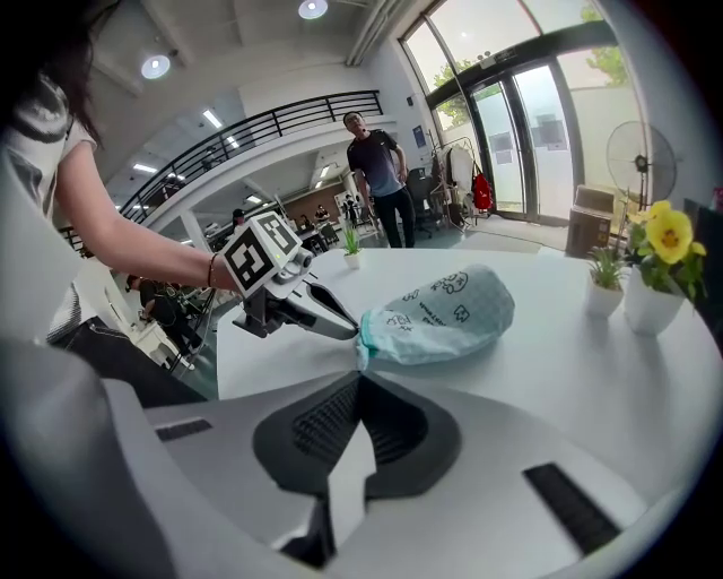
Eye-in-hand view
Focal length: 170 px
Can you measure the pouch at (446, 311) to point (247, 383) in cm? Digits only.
33

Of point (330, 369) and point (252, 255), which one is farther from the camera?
point (330, 369)

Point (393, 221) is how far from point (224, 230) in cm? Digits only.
396

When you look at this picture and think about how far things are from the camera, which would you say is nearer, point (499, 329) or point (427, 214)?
point (499, 329)

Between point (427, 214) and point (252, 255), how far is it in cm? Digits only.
292

